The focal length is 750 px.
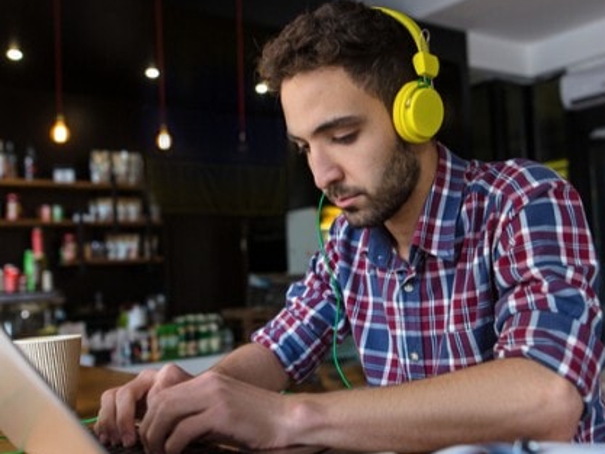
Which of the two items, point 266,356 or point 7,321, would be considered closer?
point 266,356

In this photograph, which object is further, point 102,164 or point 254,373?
point 102,164

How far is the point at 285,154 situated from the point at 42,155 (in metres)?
2.04

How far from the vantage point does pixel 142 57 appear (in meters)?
5.44

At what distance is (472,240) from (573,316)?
330 mm

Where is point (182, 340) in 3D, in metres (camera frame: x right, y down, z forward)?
(-0.87, 0.83, 5.56)

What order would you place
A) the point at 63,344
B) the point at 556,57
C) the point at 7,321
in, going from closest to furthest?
the point at 63,344 → the point at 7,321 → the point at 556,57

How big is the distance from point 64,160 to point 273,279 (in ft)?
6.43

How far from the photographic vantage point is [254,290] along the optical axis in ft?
20.1

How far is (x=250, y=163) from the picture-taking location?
6885mm

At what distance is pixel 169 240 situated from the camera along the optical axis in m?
6.54

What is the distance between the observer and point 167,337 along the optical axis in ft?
18.0

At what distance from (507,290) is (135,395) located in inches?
24.1

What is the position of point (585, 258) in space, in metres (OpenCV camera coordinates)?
(0.44, 0.05, 1.13)

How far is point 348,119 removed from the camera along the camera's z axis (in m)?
1.32

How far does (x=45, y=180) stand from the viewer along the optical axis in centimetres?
597

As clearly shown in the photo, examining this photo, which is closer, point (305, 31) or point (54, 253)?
point (305, 31)

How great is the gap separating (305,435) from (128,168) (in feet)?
18.9

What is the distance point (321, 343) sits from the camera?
1.55 m

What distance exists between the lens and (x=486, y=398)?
2.88 feet

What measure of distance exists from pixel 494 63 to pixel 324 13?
15.6 feet

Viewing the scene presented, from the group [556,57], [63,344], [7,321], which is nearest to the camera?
[63,344]

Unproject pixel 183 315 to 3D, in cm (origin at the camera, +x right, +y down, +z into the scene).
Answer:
(-100, 76, 649)
